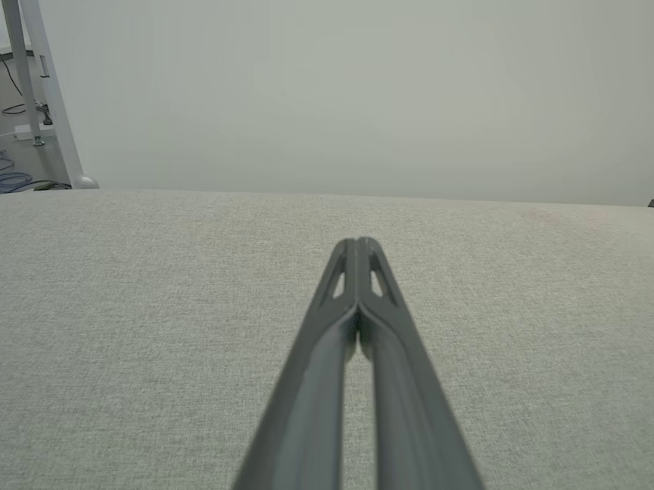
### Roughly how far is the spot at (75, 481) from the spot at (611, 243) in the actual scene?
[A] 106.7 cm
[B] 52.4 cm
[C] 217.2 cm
[B]

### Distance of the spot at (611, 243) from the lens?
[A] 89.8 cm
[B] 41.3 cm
[B]

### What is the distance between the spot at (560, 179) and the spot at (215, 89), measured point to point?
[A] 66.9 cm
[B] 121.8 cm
[A]

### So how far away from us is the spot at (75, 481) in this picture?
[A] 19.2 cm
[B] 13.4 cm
[A]

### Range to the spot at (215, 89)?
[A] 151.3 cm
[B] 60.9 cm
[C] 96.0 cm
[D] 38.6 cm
[B]

